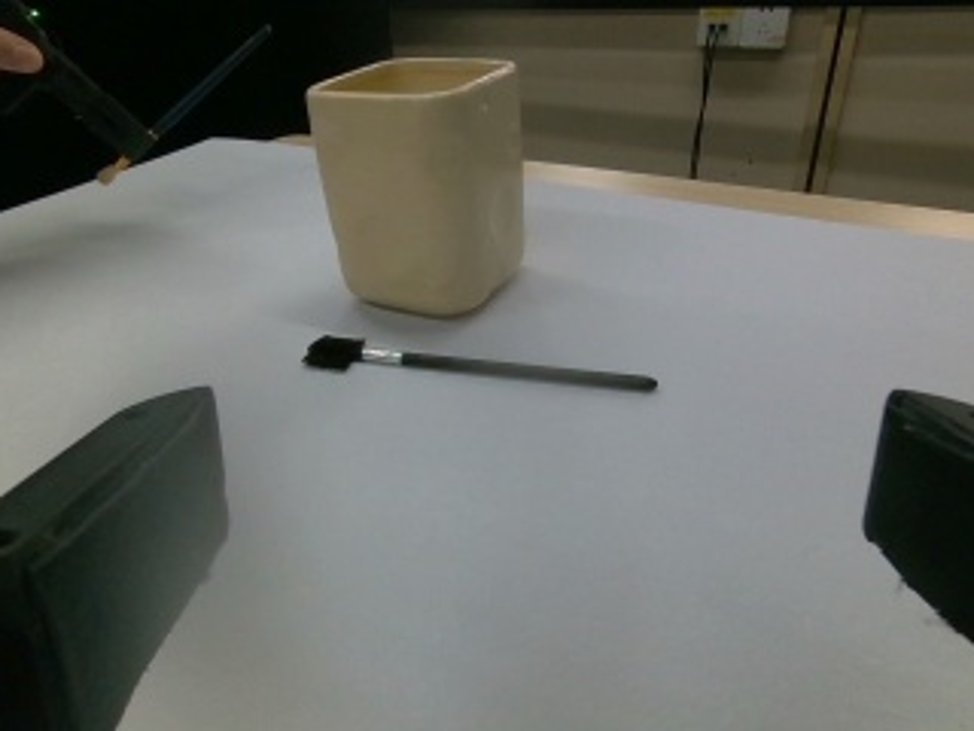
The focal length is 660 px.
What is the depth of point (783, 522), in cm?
21.4
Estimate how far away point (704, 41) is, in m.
1.353
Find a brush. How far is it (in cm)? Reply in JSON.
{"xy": [333, 354], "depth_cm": 31.5}
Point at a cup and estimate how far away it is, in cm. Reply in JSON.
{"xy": [415, 120], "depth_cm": 27.7}
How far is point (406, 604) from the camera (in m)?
0.199
